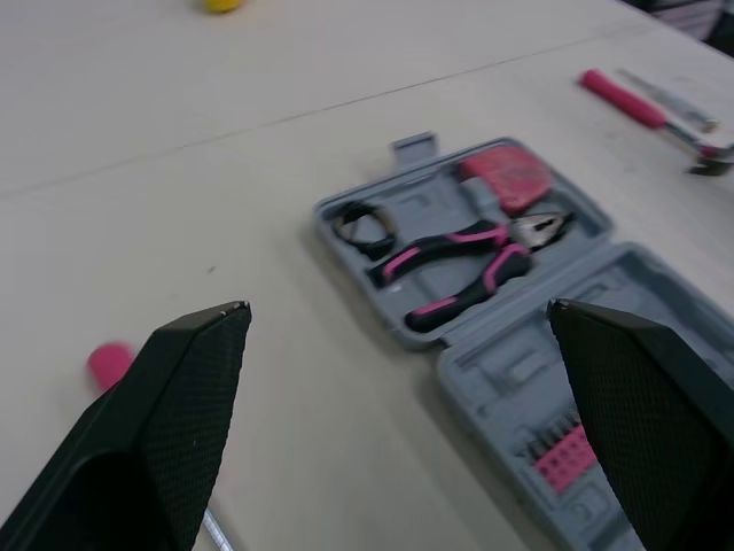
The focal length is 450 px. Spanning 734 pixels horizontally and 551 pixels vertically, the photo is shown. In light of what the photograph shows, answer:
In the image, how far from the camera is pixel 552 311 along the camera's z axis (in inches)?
3.96

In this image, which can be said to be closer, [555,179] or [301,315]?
[301,315]

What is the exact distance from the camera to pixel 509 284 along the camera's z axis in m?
0.280

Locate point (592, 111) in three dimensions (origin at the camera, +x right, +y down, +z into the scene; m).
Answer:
(0.231, -0.166, 0.469)

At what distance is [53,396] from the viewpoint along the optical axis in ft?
0.702

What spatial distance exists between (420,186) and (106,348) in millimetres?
223

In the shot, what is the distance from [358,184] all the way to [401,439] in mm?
195

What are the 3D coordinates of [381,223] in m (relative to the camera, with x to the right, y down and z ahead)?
(0.008, -0.033, 0.303)

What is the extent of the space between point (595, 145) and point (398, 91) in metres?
0.196

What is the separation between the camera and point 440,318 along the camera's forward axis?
0.831 feet

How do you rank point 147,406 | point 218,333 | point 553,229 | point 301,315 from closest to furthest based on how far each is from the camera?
point 147,406
point 218,333
point 301,315
point 553,229

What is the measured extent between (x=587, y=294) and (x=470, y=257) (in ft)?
0.248

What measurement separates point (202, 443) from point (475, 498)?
0.552 ft

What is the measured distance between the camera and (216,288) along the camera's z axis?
0.266 metres

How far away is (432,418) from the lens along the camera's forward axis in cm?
22.7

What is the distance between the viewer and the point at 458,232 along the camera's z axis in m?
0.292

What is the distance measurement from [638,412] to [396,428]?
0.544 ft

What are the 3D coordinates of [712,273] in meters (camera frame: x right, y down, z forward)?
(0.250, 0.001, 0.328)

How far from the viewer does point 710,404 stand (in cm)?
5.8

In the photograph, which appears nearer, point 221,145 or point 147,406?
point 147,406

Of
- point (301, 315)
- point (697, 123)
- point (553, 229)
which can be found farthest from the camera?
point (697, 123)

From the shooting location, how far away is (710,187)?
40.5cm

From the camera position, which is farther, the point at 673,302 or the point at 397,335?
the point at 673,302
